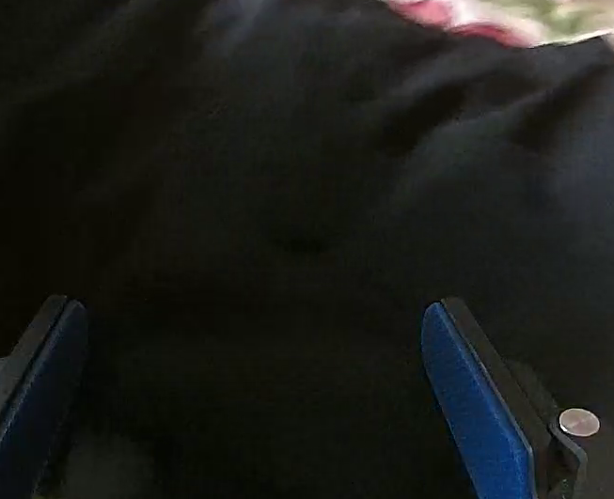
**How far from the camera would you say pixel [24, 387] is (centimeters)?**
8.4

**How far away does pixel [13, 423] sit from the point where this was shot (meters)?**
0.077

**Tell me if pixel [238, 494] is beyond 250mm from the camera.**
nope

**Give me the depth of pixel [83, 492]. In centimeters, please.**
12.6

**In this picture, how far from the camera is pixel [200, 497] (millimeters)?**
124

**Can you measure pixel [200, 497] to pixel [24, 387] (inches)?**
2.2

